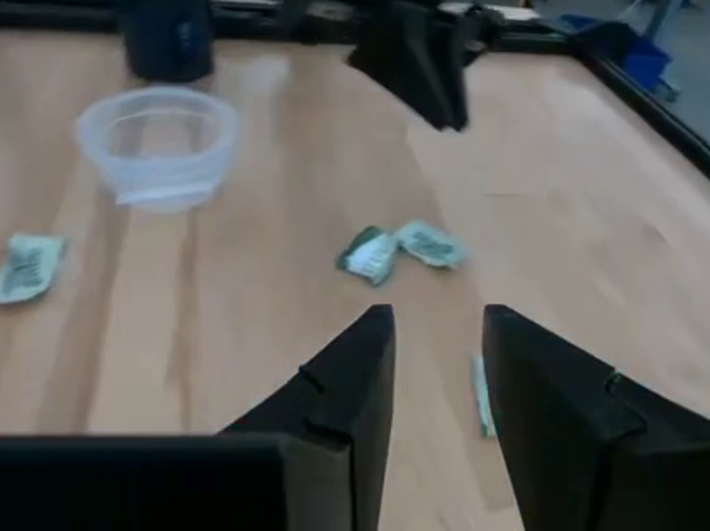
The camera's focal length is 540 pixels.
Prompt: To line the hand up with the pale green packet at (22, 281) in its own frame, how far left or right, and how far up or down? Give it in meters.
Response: Left 0.227 meters, down 0.082 meters

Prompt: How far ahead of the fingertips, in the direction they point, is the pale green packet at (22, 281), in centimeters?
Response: 19.6 centimeters

